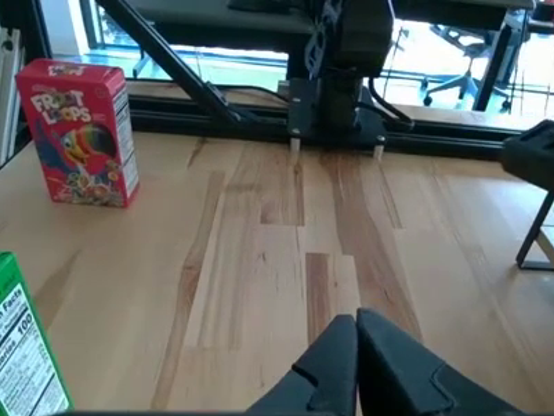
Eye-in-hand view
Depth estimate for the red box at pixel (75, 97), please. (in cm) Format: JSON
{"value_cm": 36.3}

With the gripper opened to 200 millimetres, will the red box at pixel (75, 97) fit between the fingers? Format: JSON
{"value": true}

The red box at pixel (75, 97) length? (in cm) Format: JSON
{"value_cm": 12.5}

